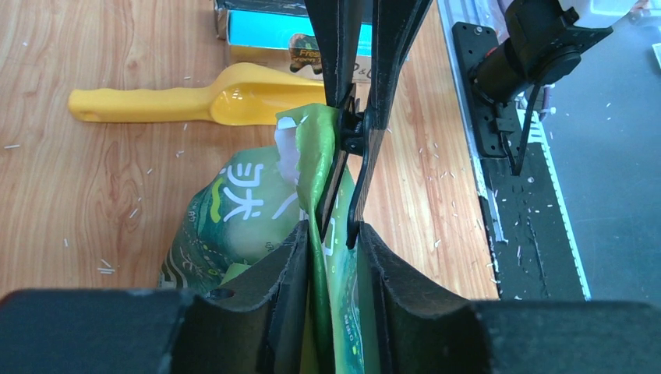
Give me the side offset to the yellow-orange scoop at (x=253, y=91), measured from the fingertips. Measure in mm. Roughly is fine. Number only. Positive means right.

-73

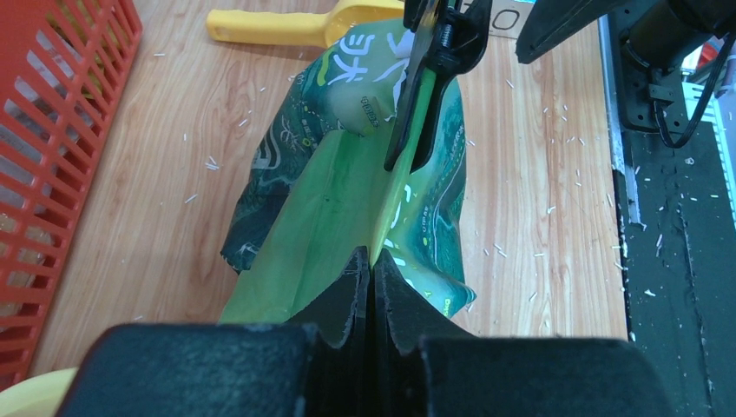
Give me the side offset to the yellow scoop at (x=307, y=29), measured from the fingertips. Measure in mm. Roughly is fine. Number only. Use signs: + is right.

-60

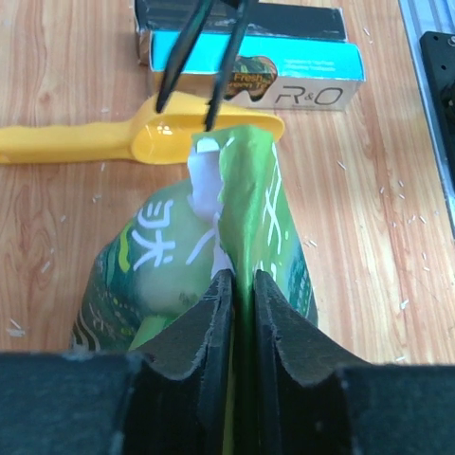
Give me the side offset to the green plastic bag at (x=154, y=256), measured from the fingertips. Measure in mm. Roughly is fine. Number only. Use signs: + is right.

-39

